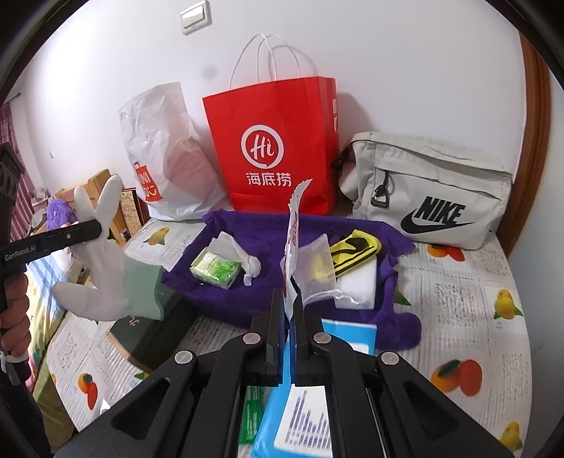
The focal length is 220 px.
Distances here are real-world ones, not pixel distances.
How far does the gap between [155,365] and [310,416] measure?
20.7 cm

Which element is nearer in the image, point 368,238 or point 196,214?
point 368,238

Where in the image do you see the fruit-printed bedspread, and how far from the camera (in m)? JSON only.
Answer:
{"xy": [469, 302], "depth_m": 0.240}

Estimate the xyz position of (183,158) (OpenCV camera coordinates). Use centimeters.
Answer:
(-21.7, -17.2, 39.9)

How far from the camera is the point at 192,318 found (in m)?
0.278

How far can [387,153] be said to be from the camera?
307 millimetres

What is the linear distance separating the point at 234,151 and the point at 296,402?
411mm

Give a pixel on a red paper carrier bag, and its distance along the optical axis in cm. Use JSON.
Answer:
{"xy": [278, 140], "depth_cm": 34.6}

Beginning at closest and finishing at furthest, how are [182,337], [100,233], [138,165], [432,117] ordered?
[100,233] < [182,337] < [432,117] < [138,165]

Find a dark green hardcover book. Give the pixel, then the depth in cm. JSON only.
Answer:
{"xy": [152, 331], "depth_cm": 21.4}

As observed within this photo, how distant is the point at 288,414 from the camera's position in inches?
5.53

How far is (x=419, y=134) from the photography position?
356mm

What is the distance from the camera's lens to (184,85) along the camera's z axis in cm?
42.1

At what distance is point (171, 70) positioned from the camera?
0.396 meters

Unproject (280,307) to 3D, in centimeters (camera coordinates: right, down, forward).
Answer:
(-0.3, 3.2, 10.0)

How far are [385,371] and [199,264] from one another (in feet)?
1.078

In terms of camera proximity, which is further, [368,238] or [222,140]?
[222,140]

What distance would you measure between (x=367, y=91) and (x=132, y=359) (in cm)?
58.3

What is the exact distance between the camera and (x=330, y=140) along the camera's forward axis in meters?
0.354

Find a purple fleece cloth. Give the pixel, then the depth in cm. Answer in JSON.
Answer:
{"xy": [267, 232], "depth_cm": 41.2}

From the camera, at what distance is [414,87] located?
0.975 ft
